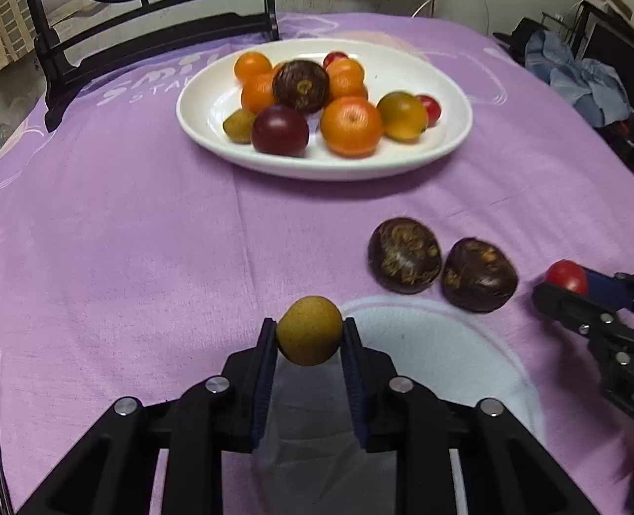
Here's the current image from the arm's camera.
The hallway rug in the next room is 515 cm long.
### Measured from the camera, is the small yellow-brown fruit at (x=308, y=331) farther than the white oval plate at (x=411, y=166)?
Nope.

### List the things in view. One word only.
Various

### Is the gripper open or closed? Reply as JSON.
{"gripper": "closed"}

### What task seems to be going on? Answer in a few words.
Sorting or moving fruit

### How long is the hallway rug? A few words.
515 cm long

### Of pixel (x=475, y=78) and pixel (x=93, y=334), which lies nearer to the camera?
Pixel (x=93, y=334).

